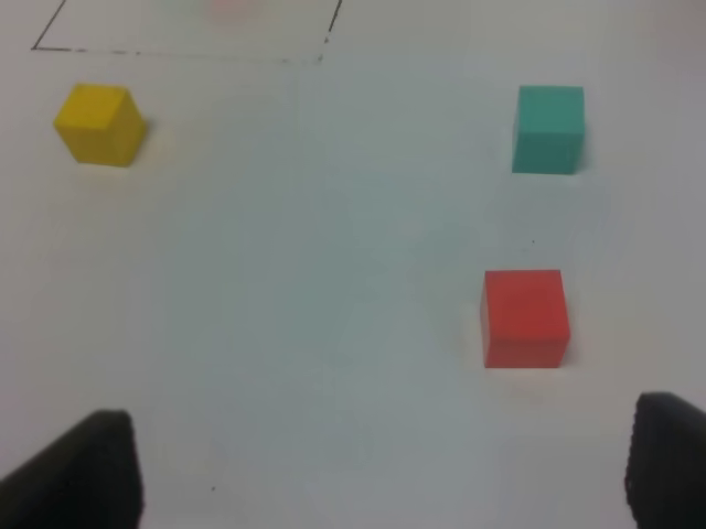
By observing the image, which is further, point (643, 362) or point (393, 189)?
point (393, 189)

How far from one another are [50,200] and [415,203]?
0.827ft

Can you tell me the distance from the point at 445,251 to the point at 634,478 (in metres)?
0.315

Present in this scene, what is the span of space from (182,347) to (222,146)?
6.54 inches

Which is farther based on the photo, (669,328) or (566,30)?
(566,30)

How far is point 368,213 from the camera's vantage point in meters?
0.450

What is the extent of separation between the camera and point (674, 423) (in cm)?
10.3

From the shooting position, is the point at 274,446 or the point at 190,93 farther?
the point at 190,93

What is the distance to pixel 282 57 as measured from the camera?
1.794ft

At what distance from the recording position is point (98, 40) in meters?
0.570

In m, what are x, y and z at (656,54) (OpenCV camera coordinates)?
(0.235, -0.164, 0.528)

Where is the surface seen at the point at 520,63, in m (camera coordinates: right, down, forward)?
(0.129, -0.159, 0.530)

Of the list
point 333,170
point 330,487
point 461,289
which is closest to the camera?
point 330,487

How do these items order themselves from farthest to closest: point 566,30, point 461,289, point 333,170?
1. point 566,30
2. point 333,170
3. point 461,289

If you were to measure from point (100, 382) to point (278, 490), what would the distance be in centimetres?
12.3

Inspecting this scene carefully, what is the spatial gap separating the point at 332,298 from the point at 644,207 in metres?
0.213

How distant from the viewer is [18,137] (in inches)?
19.95

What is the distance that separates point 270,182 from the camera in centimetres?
47.1

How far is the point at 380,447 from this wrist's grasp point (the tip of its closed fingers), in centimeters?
24.7

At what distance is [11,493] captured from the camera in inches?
3.49

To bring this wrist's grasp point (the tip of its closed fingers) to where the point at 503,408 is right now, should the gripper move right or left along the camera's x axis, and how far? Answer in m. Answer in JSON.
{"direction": "right", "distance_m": 0.078}

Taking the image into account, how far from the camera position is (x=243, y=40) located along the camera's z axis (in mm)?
562

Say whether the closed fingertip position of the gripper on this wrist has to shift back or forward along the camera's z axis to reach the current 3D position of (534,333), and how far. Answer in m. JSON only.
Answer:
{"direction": "forward", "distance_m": 0.230}

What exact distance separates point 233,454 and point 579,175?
290mm

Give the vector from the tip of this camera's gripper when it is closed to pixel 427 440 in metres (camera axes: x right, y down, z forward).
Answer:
(0.036, 0.063, 0.239)

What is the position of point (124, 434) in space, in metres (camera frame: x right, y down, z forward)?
(-0.039, 0.028, 0.114)

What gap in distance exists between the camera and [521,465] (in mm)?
350
